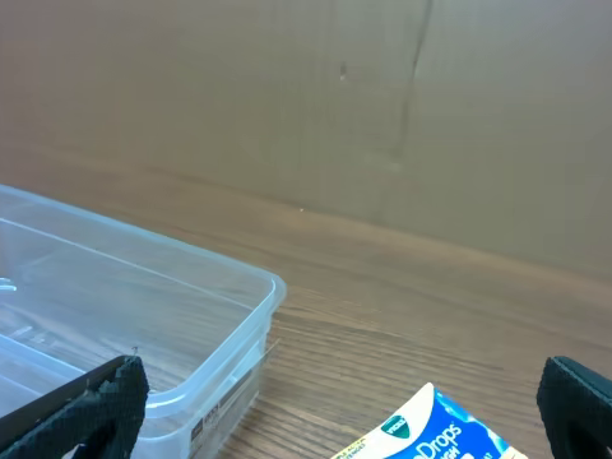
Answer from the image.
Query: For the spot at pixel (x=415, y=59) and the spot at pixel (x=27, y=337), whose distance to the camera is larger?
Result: the spot at pixel (x=415, y=59)
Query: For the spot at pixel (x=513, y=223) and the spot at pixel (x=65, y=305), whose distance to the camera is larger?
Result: the spot at pixel (x=513, y=223)
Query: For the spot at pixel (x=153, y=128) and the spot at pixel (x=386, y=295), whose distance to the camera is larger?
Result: the spot at pixel (x=153, y=128)
